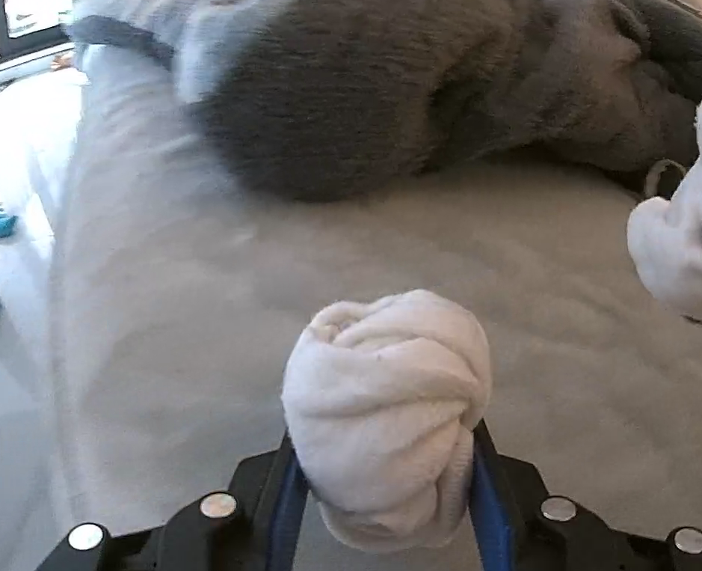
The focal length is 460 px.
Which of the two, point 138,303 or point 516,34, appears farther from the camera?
point 516,34

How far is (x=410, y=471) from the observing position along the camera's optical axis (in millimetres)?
83

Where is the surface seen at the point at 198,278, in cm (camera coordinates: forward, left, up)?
(19.6, 6.8, 0.4)

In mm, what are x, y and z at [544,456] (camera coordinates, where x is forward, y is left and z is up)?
(152, -71, -63)

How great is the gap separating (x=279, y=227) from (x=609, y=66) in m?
0.226

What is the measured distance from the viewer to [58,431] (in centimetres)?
15.6

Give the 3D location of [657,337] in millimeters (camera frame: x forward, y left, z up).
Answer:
(209, -167, -27)

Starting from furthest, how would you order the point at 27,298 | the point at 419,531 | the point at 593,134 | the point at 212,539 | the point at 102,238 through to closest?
the point at 27,298
the point at 593,134
the point at 102,238
the point at 419,531
the point at 212,539

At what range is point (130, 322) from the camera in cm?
17.9

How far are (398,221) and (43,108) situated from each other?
1.562 metres

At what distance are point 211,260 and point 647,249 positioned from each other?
0.179 m

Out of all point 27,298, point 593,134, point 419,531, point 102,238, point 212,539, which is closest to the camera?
point 212,539

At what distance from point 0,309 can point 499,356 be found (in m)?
0.879

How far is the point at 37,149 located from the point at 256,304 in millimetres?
1278

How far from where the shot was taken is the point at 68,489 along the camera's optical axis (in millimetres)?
139

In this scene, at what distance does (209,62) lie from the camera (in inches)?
7.17

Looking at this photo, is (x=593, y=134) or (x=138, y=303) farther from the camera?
(x=593, y=134)

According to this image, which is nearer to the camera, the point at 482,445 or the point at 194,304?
the point at 482,445

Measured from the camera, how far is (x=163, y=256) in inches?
8.09

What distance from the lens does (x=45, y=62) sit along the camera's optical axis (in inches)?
57.03

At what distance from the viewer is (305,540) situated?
0.404 feet

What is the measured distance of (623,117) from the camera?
0.260m

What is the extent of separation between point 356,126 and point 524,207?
0.137m
